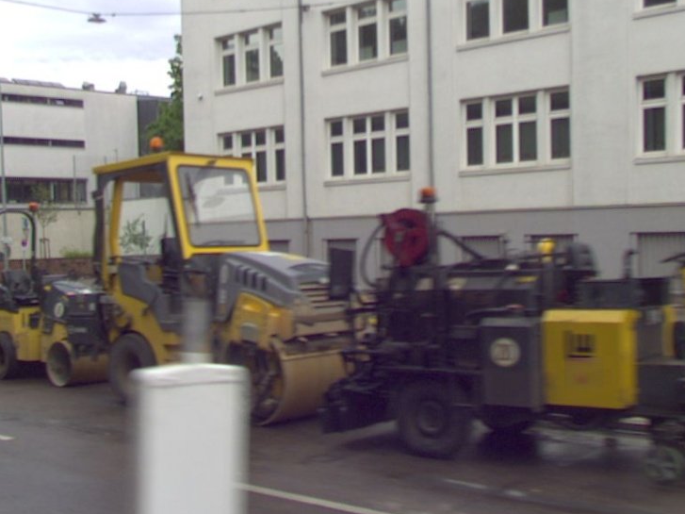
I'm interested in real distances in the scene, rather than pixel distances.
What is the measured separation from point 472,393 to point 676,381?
1483 mm

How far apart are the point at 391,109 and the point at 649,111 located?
27.2ft

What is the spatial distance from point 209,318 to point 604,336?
455 centimetres

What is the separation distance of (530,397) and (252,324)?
2972 mm

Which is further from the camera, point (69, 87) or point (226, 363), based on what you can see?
point (69, 87)

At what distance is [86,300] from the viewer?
10.7 meters

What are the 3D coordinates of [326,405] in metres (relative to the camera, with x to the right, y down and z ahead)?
(-0.14, 1.20, 7.81)

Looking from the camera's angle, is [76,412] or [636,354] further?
[76,412]

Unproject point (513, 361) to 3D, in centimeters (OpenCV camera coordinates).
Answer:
(122, 73, 684)

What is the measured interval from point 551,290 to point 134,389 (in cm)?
493

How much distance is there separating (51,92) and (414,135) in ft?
156

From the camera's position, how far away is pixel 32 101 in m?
69.5

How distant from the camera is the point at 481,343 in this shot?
22.9 feet

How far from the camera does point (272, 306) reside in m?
8.73

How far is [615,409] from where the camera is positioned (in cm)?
672

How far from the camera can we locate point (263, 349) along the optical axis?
28.8 feet

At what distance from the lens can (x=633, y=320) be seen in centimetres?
664

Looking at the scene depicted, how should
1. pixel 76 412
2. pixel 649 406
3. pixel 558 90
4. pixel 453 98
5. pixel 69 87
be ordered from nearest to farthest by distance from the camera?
pixel 649 406 < pixel 76 412 < pixel 558 90 < pixel 453 98 < pixel 69 87

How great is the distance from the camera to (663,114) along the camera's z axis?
27.7 meters

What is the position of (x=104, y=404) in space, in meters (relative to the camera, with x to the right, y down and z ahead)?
(-2.64, 1.57, 10.22)

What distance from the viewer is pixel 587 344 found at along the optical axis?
6.68 meters

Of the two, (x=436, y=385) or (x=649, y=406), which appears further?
(x=436, y=385)

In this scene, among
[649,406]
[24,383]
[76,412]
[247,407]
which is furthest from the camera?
[24,383]
